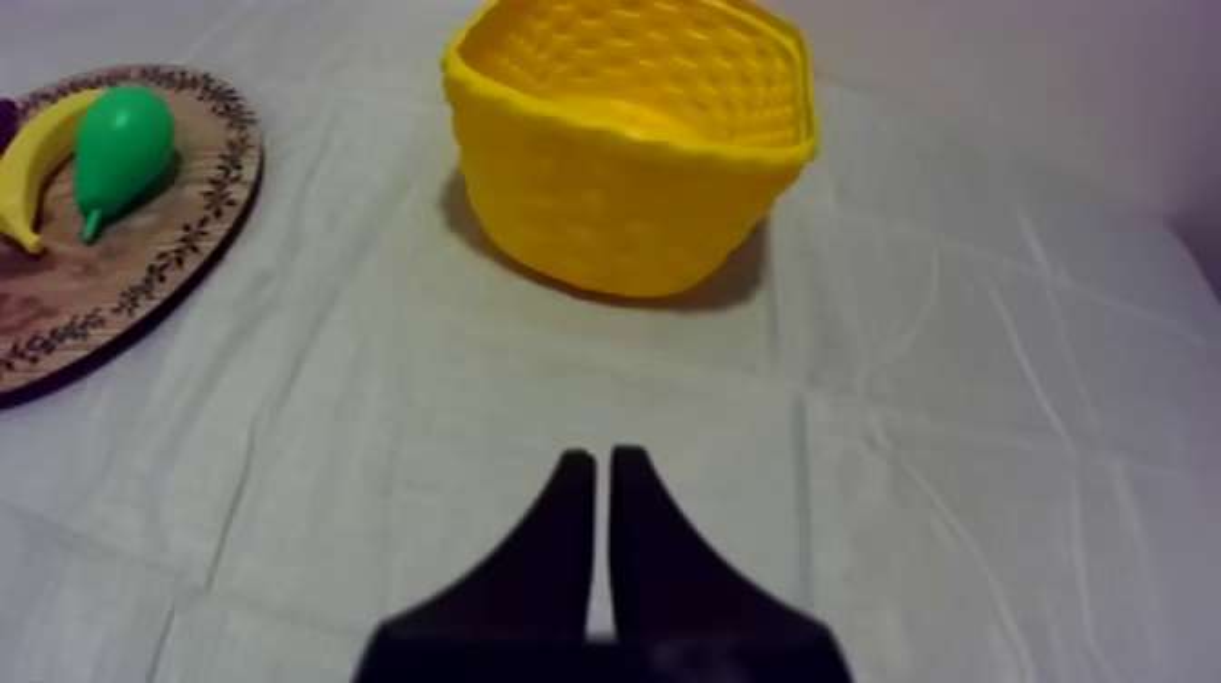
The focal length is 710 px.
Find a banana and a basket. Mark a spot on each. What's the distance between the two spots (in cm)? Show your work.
Banana: pixel (39, 166), depth ≈ 31.3 cm
Basket: pixel (636, 148), depth ≈ 28.3 cm
Gap across the image ≈ 37.0 cm
Depth gap = 31.3 - 28.3 = 3.0 cm
Total distance = sqrt(gap across the image^2 + depth gap^2) = sqrt(37.0^2 + 3.0^2) = 37.1 cm
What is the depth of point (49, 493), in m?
0.223
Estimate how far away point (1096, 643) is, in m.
0.285
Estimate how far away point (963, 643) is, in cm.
27.6
